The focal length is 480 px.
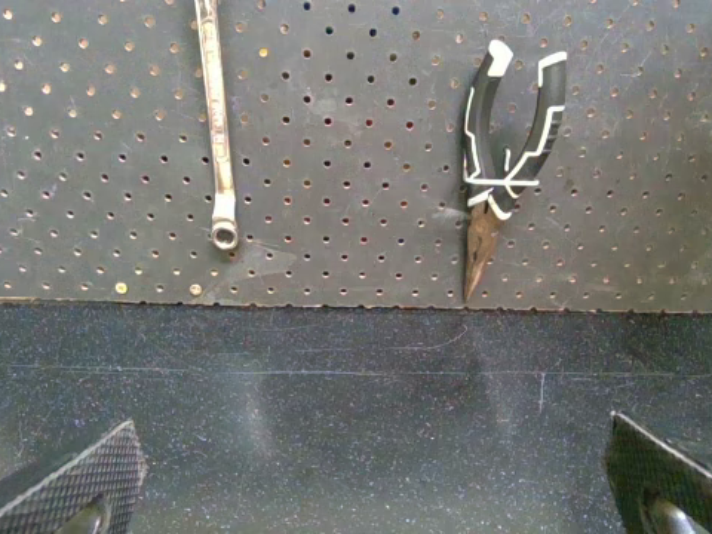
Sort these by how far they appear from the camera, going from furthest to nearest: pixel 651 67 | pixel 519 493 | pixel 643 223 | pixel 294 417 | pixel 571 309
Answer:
pixel 571 309 > pixel 643 223 > pixel 651 67 > pixel 294 417 > pixel 519 493

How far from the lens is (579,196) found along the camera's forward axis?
0.327 m

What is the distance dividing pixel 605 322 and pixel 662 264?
0.059 m

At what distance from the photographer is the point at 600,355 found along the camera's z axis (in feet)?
1.067

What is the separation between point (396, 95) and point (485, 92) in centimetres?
5.3

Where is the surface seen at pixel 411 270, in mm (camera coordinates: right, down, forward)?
(40, 3, 344)

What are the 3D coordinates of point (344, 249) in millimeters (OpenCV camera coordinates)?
(-8, -12, 335)

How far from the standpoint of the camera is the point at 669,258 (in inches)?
13.70

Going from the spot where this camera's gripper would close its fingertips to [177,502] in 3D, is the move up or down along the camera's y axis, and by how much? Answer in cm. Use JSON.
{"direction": "down", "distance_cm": 7.6}

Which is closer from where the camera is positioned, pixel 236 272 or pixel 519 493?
pixel 519 493

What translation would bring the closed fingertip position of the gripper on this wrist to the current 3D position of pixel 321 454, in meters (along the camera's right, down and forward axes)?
(-0.020, 0.063, 0.157)

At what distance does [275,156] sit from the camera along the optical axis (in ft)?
1.012

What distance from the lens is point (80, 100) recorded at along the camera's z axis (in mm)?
291

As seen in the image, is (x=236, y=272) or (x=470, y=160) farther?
(x=236, y=272)

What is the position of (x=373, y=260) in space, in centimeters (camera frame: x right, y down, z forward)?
(1.2, -0.5, 33.9)

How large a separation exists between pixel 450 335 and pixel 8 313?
1.000ft

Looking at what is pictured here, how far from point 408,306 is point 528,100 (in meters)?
0.161

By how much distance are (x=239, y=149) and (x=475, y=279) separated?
0.606ft

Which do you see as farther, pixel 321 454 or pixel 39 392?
pixel 39 392

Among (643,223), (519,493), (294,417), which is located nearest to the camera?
(519,493)

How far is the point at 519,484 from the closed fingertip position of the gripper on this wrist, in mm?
186

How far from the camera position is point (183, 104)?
0.965 feet

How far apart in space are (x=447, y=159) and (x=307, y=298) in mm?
137

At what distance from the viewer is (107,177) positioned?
1.016 feet

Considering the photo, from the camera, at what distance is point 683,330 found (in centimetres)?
35.5

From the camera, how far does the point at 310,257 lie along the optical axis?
0.336 metres

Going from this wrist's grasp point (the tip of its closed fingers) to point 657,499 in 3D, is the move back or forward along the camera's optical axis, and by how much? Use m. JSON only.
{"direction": "back", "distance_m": 0.022}
